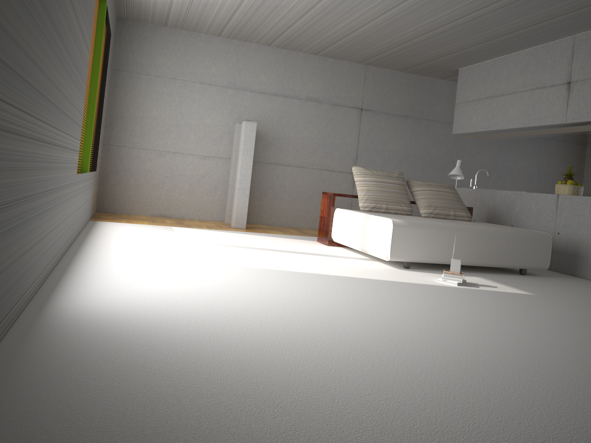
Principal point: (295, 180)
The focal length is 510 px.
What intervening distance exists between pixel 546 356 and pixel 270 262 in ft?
8.98

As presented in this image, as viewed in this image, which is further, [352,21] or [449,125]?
[449,125]

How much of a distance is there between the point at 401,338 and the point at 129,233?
13.2 ft

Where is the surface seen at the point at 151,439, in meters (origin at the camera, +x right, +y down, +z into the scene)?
(-0.42, 0.76, 1.49)

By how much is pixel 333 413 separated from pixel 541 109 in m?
6.62

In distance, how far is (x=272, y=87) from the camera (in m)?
9.02

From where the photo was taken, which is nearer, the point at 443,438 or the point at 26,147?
the point at 443,438

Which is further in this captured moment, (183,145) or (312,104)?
(312,104)

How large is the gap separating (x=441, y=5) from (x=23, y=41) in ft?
17.6

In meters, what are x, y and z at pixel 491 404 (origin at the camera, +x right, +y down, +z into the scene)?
(0.77, 0.89, 2.02)

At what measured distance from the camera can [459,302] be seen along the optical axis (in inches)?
157

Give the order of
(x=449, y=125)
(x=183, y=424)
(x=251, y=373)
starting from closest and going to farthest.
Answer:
(x=183, y=424) < (x=251, y=373) < (x=449, y=125)

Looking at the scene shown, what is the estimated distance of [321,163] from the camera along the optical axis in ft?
30.7

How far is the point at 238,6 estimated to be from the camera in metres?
7.07

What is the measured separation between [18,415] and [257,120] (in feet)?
25.0

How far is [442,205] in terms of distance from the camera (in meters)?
6.94

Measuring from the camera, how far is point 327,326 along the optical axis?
290cm

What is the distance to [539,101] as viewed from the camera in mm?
7243

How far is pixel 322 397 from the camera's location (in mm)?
1912

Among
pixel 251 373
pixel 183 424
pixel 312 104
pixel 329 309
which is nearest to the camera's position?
pixel 183 424

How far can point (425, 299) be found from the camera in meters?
3.95

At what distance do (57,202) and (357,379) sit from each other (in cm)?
236

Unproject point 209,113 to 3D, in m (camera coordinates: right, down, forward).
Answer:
(-1.46, -1.14, 8.70)
